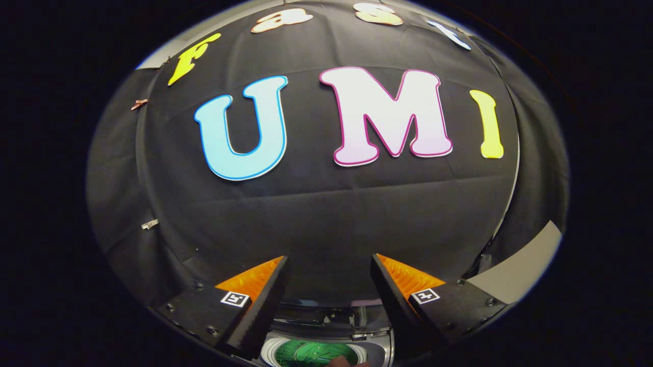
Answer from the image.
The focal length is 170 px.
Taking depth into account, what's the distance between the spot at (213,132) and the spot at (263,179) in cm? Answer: Somewhere around 25.9 cm.
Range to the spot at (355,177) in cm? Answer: The spot at (355,177) sits about 45.4 cm away.
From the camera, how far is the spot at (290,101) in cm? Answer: Estimated at 38.7 cm.
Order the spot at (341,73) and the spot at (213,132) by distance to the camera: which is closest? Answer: The spot at (341,73) is nearer the lens.
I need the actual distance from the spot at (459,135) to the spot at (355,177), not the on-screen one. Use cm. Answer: About 38.6 cm.
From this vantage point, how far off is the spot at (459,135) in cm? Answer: I'd estimate 38.7 cm.
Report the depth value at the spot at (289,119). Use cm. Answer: Approximately 40.5 cm.
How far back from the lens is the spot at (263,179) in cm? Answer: The camera is 46.1 cm from the spot at (263,179).
